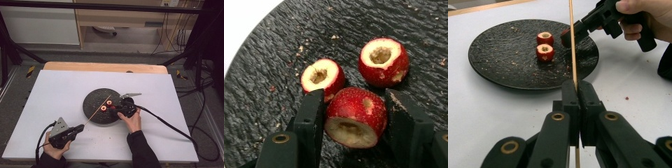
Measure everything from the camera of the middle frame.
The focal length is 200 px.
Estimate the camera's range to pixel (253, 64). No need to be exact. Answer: I'd say 7 in.
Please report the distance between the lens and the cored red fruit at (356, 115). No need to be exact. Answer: It's roughly 3 in from the lens.
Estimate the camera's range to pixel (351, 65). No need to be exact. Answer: Pixel (351, 65) sits about 6 in away.
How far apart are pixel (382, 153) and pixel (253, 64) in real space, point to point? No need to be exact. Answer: That's roughly 5 in.
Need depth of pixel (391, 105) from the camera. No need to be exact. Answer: Approximately 3 in.
